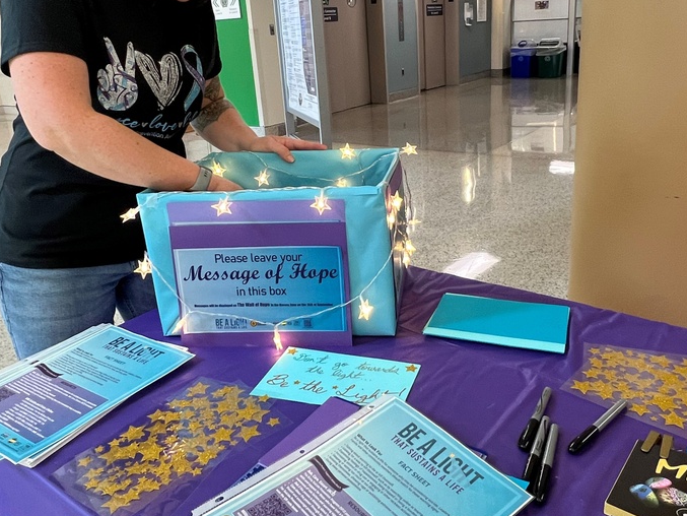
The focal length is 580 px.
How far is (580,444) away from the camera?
2.05 feet

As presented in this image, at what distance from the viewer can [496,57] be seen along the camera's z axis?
1013cm

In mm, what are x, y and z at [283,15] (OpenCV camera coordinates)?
(-374, -1521, 3562)

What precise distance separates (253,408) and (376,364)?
18cm

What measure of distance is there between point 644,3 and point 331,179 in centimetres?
86

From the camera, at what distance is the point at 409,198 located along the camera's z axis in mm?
1088

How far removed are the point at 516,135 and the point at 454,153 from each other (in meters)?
0.93

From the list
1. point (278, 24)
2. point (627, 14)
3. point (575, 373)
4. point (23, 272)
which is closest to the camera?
point (575, 373)

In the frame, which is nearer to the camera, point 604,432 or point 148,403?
point 604,432

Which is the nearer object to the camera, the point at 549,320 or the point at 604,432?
the point at 604,432

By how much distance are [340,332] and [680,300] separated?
104 centimetres

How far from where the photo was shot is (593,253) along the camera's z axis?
62.7 inches

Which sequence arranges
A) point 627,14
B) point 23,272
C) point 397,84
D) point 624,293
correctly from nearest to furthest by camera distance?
point 23,272, point 627,14, point 624,293, point 397,84

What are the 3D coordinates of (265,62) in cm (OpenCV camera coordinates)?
(-81, -204, 596)

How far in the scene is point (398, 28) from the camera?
7658 mm

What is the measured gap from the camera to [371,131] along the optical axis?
18.9ft

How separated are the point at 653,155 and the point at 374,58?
22.1 ft

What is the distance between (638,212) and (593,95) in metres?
0.33

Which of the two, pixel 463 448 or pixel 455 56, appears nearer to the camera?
pixel 463 448

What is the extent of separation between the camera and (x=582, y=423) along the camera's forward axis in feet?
2.20

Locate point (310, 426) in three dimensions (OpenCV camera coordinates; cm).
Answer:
(-4, 19, 69)

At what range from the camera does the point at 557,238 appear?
284 centimetres

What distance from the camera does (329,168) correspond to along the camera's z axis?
106cm
